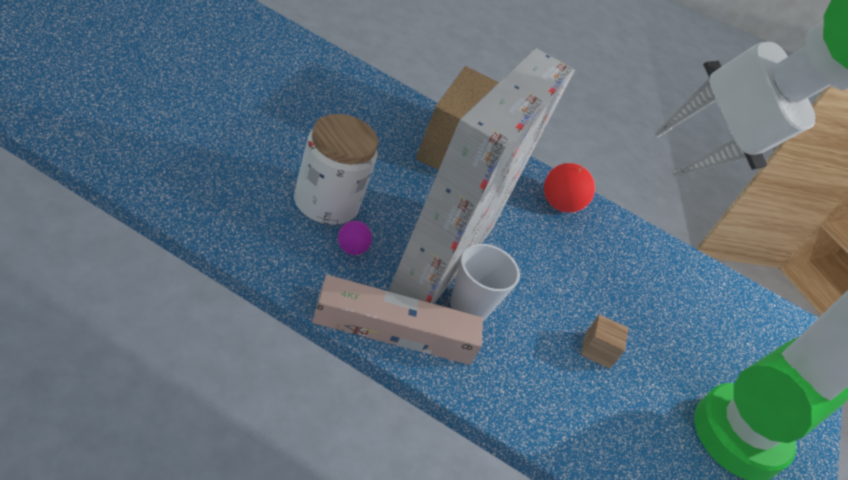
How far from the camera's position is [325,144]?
3.035ft

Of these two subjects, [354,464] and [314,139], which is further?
[354,464]

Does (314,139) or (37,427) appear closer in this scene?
(314,139)

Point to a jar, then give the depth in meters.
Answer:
[336,168], 0.932 meters

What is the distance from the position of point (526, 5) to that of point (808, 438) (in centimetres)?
262.1

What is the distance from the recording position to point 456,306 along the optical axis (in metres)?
0.96

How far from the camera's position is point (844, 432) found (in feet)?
6.94

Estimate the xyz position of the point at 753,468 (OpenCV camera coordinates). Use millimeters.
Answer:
(383, 265, 903)

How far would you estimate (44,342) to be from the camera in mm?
1598

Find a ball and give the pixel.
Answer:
(355,238)

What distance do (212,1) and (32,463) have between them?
0.90 meters

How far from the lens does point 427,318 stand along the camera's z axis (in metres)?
0.90

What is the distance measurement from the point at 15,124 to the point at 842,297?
97.4 centimetres

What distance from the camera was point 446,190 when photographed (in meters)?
0.82

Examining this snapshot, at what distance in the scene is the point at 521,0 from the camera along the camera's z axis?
10.899 feet

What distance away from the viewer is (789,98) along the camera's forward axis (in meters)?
0.79

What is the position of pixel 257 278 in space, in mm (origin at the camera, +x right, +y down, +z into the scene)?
(-195, 45, 912)

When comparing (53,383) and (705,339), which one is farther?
(53,383)

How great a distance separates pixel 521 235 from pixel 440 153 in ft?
0.55
